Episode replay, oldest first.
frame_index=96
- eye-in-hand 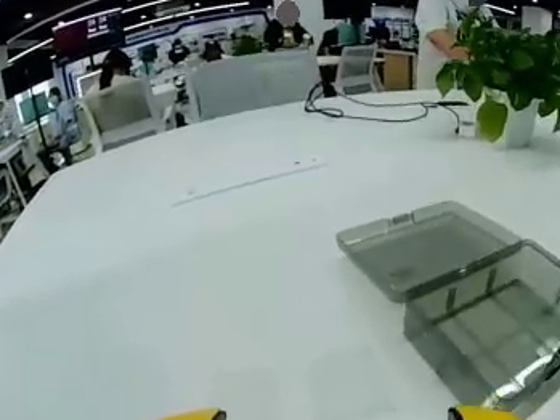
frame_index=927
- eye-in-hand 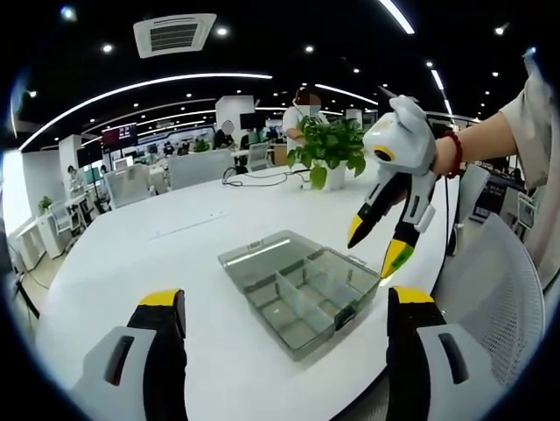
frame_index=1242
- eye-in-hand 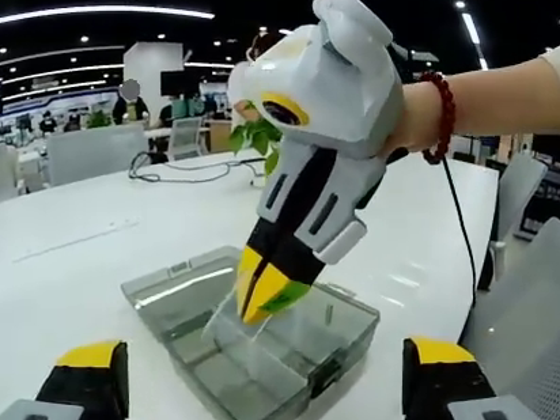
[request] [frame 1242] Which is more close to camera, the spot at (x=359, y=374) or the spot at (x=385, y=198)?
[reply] the spot at (x=359, y=374)
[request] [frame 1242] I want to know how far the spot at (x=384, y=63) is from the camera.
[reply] about 0.12 m
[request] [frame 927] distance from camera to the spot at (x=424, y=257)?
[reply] about 0.30 m
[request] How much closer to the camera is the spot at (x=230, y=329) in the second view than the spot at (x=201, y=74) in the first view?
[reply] 0.90 m
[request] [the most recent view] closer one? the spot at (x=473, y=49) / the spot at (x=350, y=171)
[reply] the spot at (x=350, y=171)
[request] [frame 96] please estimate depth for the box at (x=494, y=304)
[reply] about 0.26 m
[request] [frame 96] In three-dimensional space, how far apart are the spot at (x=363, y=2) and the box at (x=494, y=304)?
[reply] about 4.08 m
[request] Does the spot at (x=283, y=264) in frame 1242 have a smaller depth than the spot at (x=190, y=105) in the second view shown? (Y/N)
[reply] Y
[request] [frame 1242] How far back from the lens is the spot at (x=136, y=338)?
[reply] about 0.25 m
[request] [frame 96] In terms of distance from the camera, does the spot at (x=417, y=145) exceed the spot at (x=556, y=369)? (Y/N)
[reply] Y
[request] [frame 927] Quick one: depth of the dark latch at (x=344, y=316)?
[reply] about 0.18 m
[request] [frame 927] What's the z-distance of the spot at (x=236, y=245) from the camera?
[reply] about 0.42 m
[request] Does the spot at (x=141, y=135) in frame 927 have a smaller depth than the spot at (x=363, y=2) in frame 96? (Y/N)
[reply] N
